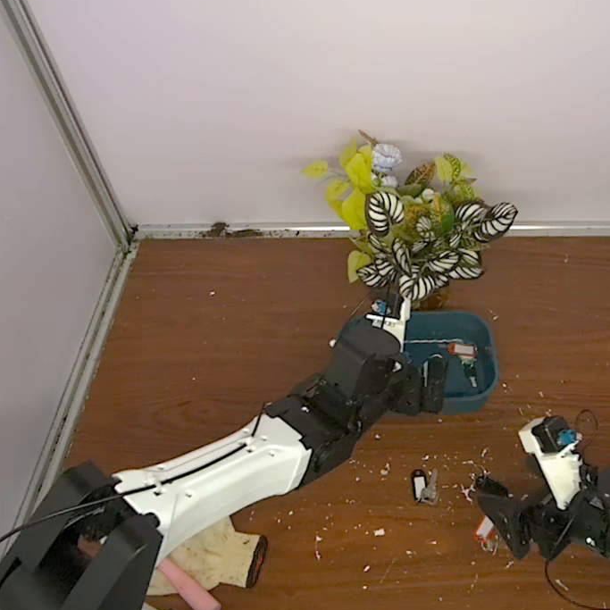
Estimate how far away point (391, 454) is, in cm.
94.9
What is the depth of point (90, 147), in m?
1.127
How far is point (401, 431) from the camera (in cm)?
97.3
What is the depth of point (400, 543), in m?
0.870
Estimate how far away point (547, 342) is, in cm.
108.0
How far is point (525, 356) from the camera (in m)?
1.063
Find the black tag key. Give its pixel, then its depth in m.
(423, 487), 0.914 m
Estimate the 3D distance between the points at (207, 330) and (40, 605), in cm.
69.1
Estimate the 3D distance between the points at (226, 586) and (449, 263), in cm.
51.5
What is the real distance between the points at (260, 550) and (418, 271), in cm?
42.9
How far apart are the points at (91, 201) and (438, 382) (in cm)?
77.2
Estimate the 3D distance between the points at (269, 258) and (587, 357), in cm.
62.1
